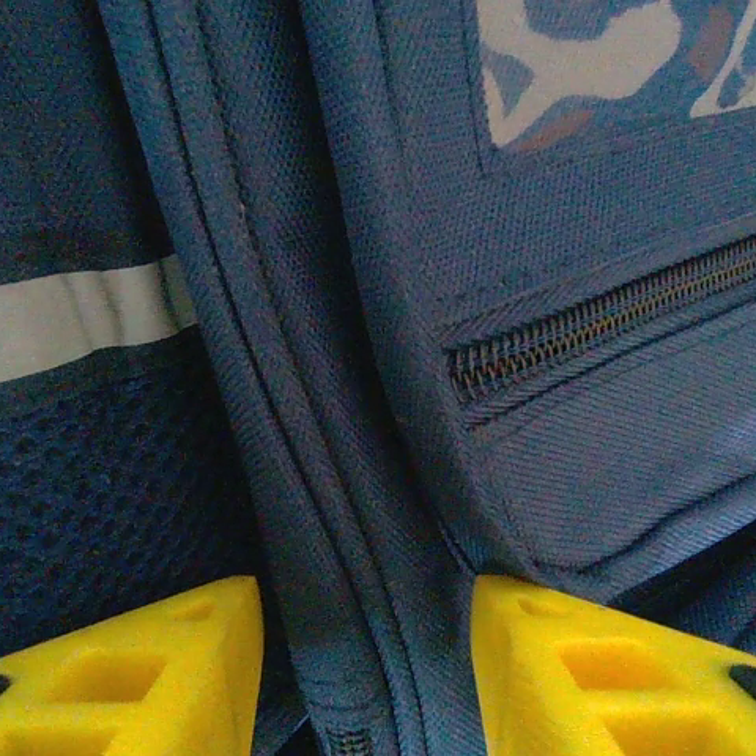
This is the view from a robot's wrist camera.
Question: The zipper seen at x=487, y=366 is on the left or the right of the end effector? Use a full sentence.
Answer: In this image, the zipper seen at x=487, y=366 sits on the gripper's right.

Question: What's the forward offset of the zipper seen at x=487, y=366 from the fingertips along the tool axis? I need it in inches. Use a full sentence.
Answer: Moving straight along its axis, the tool tip reaches the level of the zipper seen at x=487, y=366 after 0.5 inches.

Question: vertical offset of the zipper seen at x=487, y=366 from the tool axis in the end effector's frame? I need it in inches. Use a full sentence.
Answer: The TCP, moving up or down in the tool frame to center on the zipper seen at x=487, y=366, needs to go 1.4 inches up.

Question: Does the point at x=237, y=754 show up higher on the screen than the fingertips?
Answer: No.

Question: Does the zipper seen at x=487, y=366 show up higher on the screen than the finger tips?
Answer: Yes.

